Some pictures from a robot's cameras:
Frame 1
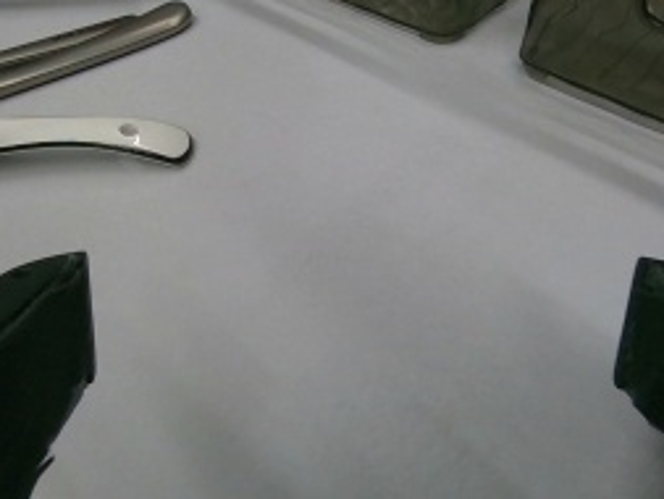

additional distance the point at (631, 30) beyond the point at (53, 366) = 103 mm
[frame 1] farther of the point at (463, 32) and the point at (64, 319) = the point at (463, 32)
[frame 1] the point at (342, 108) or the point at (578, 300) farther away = the point at (342, 108)
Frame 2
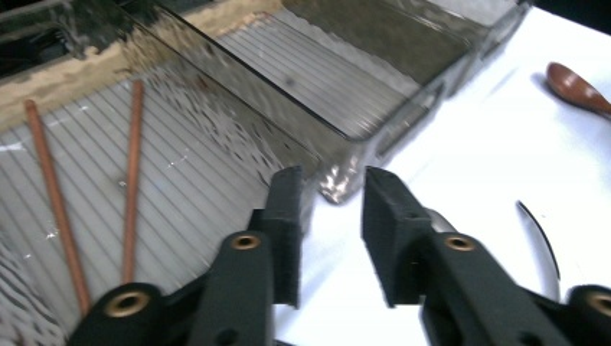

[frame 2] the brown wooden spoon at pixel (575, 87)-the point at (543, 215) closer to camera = the point at (543, 215)
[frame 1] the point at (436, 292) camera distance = 153 mm
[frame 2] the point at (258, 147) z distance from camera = 211 mm
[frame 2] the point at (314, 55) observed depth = 348 mm
